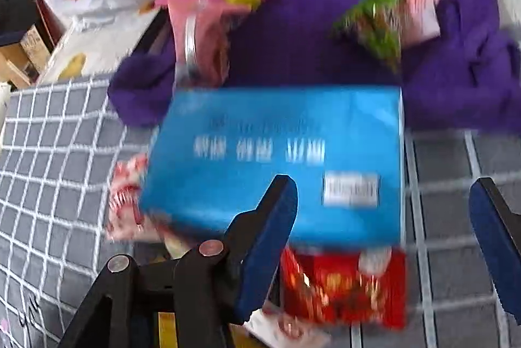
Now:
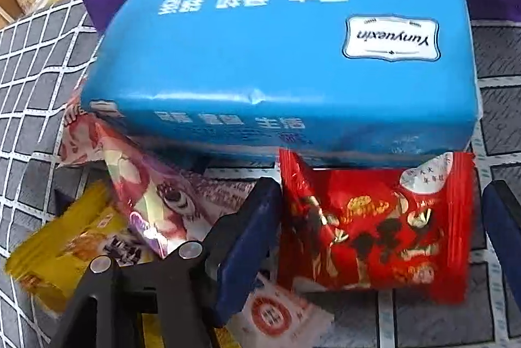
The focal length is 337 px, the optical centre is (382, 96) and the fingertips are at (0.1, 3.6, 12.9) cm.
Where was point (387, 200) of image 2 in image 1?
[351, 276]
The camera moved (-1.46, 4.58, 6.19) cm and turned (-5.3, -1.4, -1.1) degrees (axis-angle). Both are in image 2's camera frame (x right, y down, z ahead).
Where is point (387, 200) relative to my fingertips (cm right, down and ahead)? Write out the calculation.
Same point in image 1: (351, 276)
Lens distortion: too large to triangulate
Depth ≈ 9.7 cm
Right of the camera = (x − centre x) × depth / focal length = (387 − 382) × 9.7 / 337 = 0.1 cm
Down from the camera = (y − centre y) × depth / focal length = (200 − 96) × 9.7 / 337 = 3.0 cm
From the fingertips = (right, down, depth) − fingertips = (0.1, 3.0, 9.7) − (0.1, 3.6, 12.9) = (0.0, -0.6, -3.2) cm
Between the fingers? maybe
